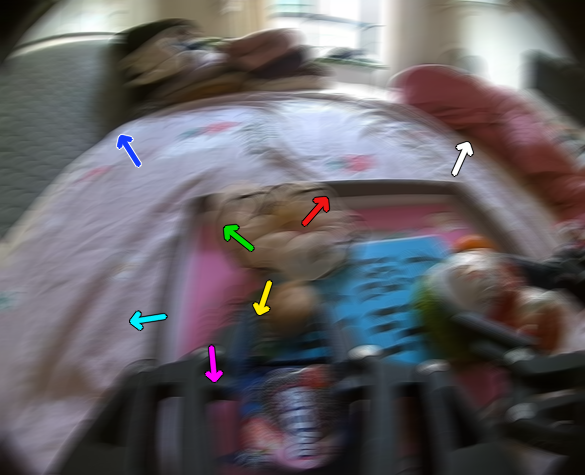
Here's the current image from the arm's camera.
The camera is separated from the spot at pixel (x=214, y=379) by 6.8 centimetres.
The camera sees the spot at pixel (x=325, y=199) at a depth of 17.3 centimetres.
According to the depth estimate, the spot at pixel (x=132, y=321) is 13.2 centimetres from the camera.
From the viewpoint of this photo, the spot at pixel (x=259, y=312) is 13.4 centimetres away.
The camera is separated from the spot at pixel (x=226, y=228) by 12.2 centimetres.
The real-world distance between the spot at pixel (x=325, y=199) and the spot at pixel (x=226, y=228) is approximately 8.6 centimetres.
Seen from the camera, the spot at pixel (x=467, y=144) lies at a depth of 46.0 centimetres.
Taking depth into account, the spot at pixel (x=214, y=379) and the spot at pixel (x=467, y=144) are 77.8 centimetres apart.
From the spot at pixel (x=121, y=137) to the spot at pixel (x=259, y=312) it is 66.0 centimetres.
